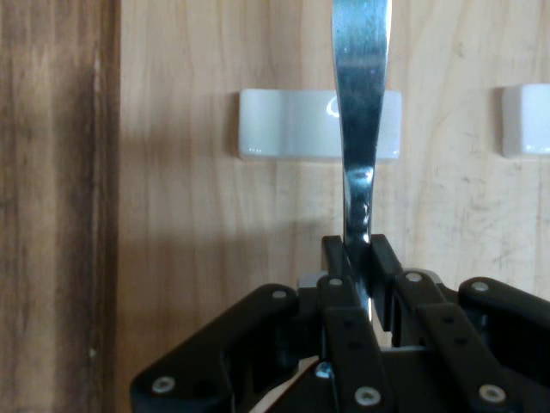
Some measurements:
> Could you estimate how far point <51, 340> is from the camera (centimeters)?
Approximately 14.4 centimeters
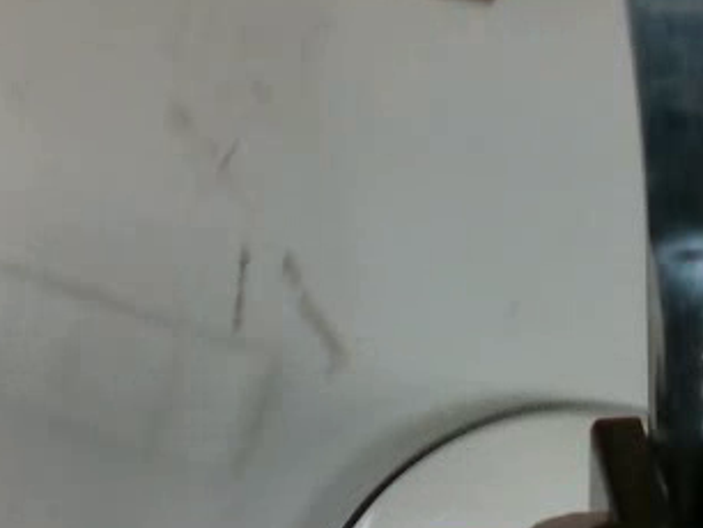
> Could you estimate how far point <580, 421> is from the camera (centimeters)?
Approximately 46.2 centimeters
